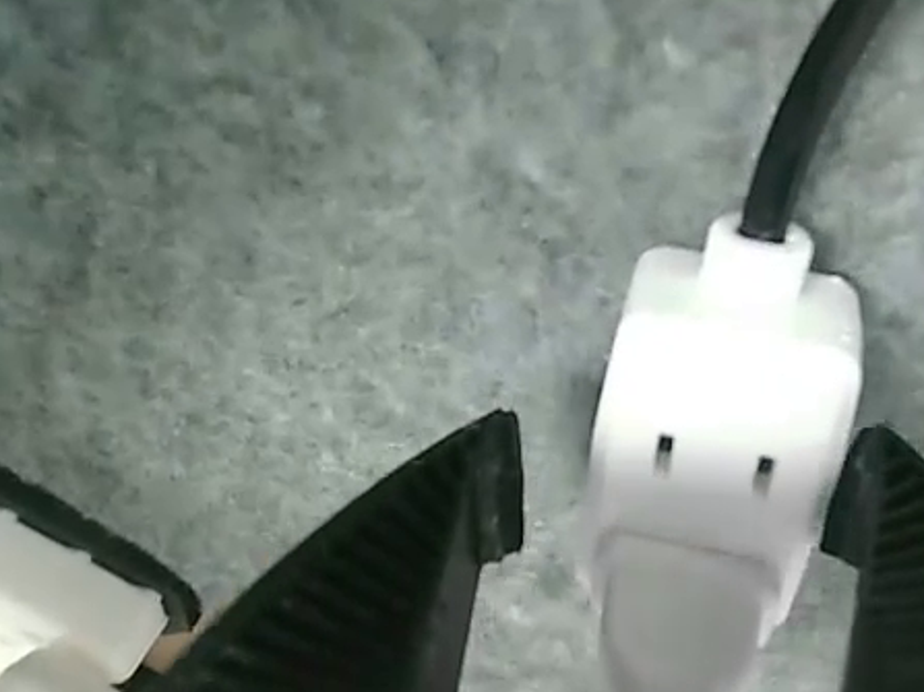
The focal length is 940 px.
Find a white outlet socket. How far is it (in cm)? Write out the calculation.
Position in the image: (724, 403)
Opposite edges: (603, 391), (847, 446)
Size in pixels = √((847 − 603)² + (446 − 391)²) = 250 px
Real size ≈ 3.4 cm
Distance from the camera = focal length × real size / size in pixels = 940 × 3.4 / 250 = 12.8 cm
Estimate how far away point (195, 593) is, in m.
0.20
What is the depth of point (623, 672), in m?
0.13
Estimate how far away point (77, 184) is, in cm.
14.6
